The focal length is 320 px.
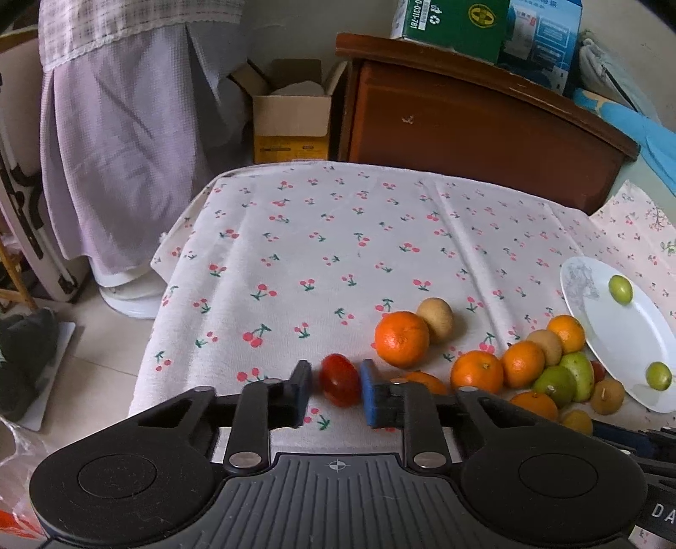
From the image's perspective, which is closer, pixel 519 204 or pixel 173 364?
pixel 173 364

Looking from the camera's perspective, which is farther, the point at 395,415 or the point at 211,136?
the point at 211,136

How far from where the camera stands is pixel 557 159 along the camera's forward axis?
351 millimetres

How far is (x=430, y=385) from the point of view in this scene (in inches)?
5.90

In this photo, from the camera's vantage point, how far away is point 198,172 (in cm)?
42.5

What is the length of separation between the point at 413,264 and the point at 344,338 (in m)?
0.098

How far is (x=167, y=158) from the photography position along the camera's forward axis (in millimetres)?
392

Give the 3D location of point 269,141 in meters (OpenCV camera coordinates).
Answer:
(-0.117, -0.255, 0.483)

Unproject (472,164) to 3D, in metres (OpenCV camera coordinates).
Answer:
(0.180, -0.173, 0.374)

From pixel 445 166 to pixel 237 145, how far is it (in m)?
0.339

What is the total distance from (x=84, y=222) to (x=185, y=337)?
1.272 ft

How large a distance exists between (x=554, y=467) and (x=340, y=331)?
0.157 m

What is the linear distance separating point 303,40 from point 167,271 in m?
0.615

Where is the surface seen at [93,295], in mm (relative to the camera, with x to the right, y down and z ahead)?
(-591, 9, 591)

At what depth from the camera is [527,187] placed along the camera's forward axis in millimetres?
391

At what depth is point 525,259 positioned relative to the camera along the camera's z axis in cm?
28.3

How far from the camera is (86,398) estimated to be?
16.61 inches

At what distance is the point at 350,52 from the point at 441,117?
13.6 centimetres

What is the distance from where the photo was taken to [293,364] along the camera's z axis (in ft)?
0.579

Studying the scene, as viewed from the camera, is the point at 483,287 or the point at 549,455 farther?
the point at 483,287

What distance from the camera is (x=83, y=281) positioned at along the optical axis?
1.960 feet

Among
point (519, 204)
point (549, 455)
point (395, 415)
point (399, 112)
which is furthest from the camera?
point (519, 204)

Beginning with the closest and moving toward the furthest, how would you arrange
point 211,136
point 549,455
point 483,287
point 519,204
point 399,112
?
point 549,455, point 483,287, point 399,112, point 519,204, point 211,136
